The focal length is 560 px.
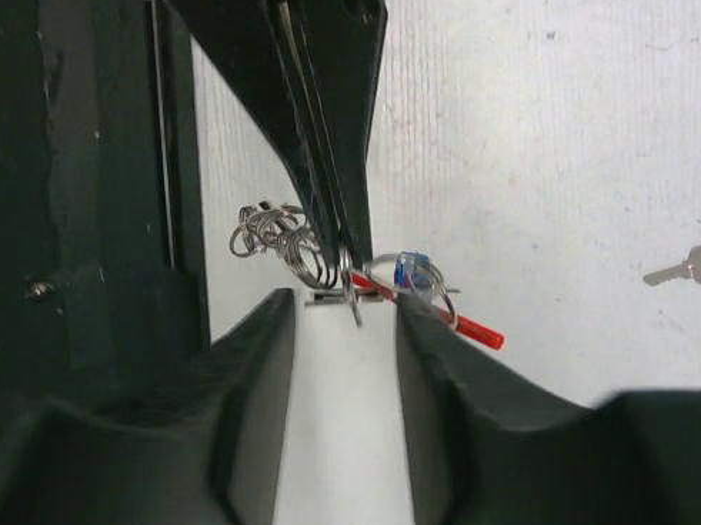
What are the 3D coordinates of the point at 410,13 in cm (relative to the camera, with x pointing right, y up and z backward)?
(3.7, 15.3, -33.6)

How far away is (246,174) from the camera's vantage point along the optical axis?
344mm

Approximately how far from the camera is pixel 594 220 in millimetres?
355

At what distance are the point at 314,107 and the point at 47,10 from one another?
290 millimetres

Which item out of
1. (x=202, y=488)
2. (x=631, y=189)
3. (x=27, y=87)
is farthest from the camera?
(x=631, y=189)

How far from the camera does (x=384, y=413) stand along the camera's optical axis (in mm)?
364

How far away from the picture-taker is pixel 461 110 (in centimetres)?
34.4

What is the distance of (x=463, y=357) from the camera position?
0.098 meters

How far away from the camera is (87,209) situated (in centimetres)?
34.2

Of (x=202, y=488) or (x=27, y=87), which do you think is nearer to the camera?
(x=202, y=488)

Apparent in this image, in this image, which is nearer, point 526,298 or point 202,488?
point 202,488

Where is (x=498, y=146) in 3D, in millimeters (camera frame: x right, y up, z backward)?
(93, 73, -347)

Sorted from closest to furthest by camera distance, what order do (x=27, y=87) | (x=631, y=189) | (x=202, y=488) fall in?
(x=202, y=488), (x=27, y=87), (x=631, y=189)

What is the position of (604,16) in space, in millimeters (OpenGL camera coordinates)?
(159, 154, -340)

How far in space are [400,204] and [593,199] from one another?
0.405ft

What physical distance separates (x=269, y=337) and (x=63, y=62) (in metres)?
0.301

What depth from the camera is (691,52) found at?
0.345 metres

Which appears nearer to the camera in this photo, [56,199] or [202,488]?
[202,488]

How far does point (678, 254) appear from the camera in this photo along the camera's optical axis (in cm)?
35.9

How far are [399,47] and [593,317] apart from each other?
0.211 metres

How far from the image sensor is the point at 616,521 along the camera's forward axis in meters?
0.039

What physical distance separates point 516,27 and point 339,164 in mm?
259

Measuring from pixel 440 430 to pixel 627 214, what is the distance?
12.53 inches
